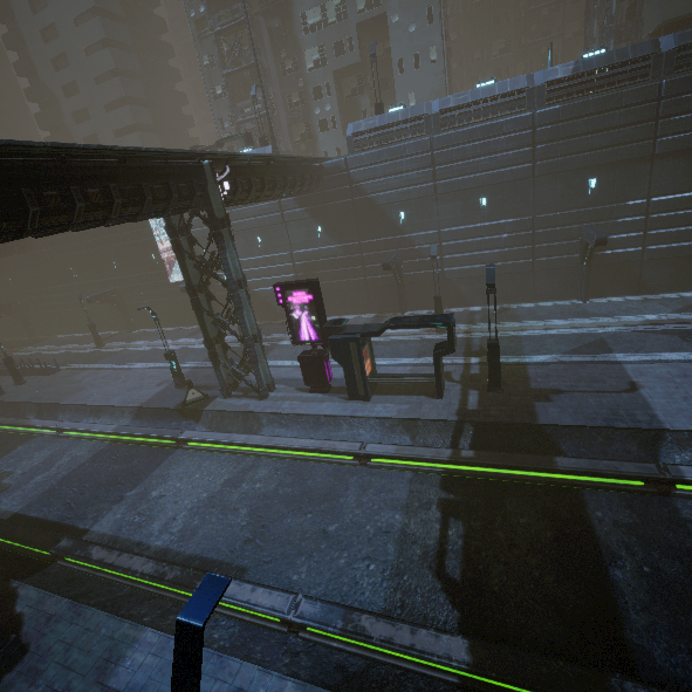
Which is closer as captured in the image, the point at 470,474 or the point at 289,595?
the point at 289,595

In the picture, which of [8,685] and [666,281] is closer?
[8,685]

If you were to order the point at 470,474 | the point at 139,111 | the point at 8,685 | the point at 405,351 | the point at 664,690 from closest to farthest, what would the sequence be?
the point at 664,690, the point at 8,685, the point at 470,474, the point at 405,351, the point at 139,111

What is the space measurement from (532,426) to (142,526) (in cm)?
1586

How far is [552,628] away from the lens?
937 centimetres

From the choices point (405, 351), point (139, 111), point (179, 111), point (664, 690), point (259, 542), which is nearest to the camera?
point (664, 690)

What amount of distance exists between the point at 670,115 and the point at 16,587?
35.7 meters

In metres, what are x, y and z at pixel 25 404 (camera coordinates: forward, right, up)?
(26.52, -23.32, -4.24)

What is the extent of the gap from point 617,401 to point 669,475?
3.78 m

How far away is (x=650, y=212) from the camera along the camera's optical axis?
22722mm

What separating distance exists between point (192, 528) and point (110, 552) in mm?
2687

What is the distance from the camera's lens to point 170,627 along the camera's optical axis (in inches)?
410

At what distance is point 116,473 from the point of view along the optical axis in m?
18.3

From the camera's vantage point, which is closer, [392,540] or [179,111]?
[392,540]

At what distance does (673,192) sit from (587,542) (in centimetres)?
2199

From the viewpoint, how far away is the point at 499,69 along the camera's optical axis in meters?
51.4

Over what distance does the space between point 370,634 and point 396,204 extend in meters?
25.0

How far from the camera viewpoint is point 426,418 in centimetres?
1630

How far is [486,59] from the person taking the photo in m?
52.5

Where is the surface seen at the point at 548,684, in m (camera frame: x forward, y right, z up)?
(7.83, 4.09, -6.86)

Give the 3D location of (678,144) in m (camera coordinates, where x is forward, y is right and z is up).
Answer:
(21.07, 18.27, 11.10)

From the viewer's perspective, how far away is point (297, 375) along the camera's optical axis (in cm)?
2260

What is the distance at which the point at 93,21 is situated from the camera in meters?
42.3
